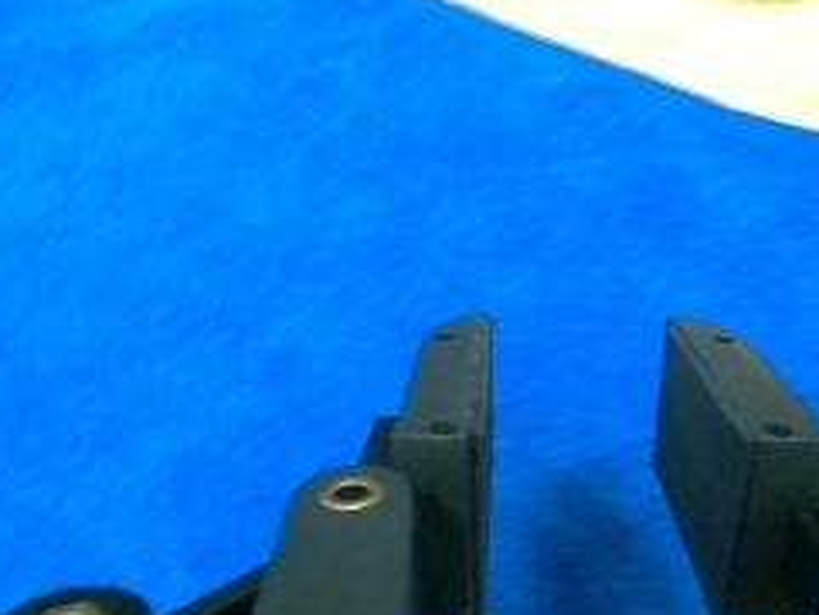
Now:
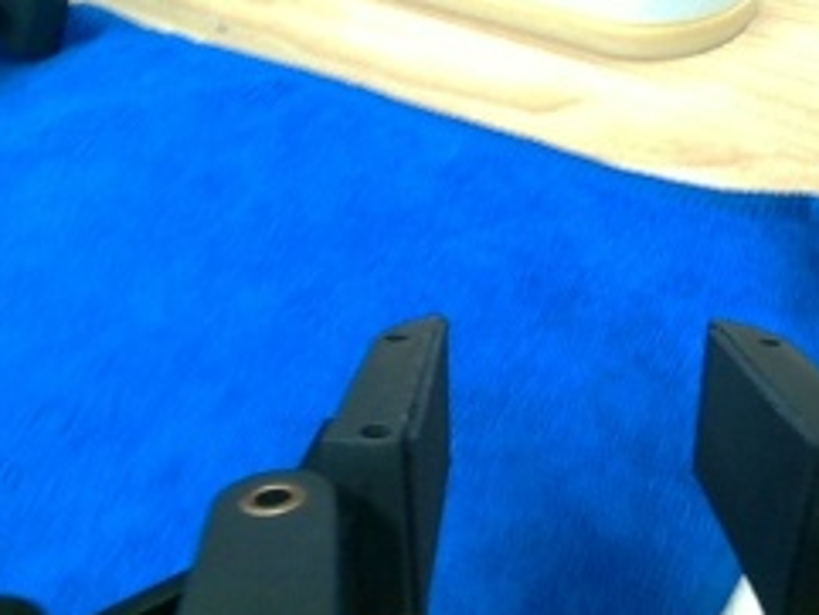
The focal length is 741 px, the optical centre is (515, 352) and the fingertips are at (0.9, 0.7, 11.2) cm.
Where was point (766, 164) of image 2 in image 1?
out of view
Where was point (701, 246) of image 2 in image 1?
[813, 192]
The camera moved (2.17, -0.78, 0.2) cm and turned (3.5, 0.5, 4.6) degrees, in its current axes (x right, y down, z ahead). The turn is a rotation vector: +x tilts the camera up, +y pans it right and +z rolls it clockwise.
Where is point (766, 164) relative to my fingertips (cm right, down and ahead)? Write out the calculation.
In image 1: out of view, so can't triangulate
Depth by eye ≈ 18.8 cm
Right of the camera = (x − centre x) × depth ÷ focal length = (766 − 515) × 18.8 ÷ 741 = 6.4 cm
Down from the camera = (y − centre y) × depth ÷ focal length = (164 − 352) × 18.8 ÷ 741 = -4.8 cm
Offset = (right, down, depth) − fingertips = (6.4, -4.8, 18.8) − (0.9, 0.7, 11.2) = (5.5, -5.5, 7.6) cm
Between the fingers? no
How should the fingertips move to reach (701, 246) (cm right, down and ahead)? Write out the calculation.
In image 1: (813, 192)
Lens distortion: small
Corrected for the turn = (813, 192) rotated by (-3.5, -0.5, -4.6) degrees = (790, 217)
Disparity in x = 790 − 701 = 89 px
Pixels from centre = 790 − 515 = 275 px
Depth = (focal length × move right − pixels from centre × move ahead) ÷ disparity = (741 × 2.17 − 275 × 0.2) ÷ 89 = (1607.97 − 55) ÷ 89 = 1552.97 ÷ 89 = 17.4 cm
Right of the camera = (x − centre x) × depth ÷ focal length = (701 − 515) × 17.4 ÷ 741 = 4.4 cm
Down from the camera = (y − centre y) × depth ÷ focal length = (246 − 352) × 17.4 ÷ 741 = -2.5 cm
Offset = (right, down, depth) − fingertips = (4.4, -2.5, 17.4) − (0.9, 0.7, 11.2) = (3.5, -3.2, 6.2) cm
Between the fingers? no
